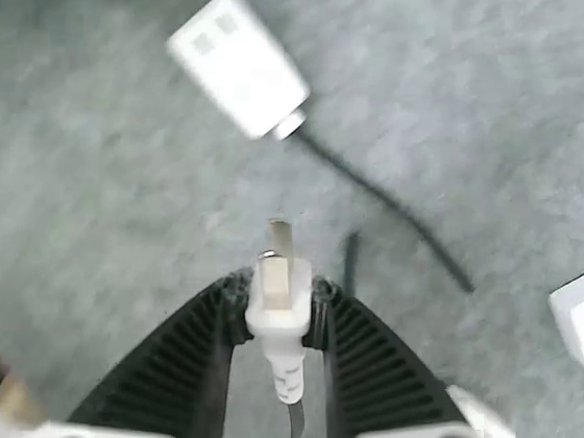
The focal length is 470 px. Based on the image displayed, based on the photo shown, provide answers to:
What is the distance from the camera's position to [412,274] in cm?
23.7

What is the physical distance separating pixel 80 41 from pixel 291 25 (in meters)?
0.083

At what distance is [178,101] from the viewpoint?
19.7cm

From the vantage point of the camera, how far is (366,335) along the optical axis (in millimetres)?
106

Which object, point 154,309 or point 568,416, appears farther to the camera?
point 568,416

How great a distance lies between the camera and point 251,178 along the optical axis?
21.1 cm

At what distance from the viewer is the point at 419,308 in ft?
0.799

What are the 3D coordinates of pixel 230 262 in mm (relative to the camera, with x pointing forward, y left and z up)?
(221, 28, -20)

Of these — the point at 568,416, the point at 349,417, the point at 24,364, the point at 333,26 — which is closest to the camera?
the point at 349,417

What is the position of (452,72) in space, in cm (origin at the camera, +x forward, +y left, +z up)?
(21.0, -7.2, 6.6)

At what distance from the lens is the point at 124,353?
227mm

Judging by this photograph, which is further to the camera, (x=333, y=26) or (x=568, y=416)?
(x=568, y=416)

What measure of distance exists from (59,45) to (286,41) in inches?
3.46

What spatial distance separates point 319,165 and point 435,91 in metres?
0.062

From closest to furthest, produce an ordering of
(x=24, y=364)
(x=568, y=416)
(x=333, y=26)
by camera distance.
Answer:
(x=333, y=26)
(x=24, y=364)
(x=568, y=416)

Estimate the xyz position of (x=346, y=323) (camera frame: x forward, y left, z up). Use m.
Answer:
(0.111, -0.013, -0.025)

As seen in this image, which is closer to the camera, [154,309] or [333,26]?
[333,26]

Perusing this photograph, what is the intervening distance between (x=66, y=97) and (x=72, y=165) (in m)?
0.027

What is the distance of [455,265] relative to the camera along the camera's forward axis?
0.782ft

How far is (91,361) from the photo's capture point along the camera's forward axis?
22.6 centimetres

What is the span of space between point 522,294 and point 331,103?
14.9 centimetres

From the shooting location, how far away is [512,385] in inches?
10.67

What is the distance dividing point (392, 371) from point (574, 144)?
0.193m
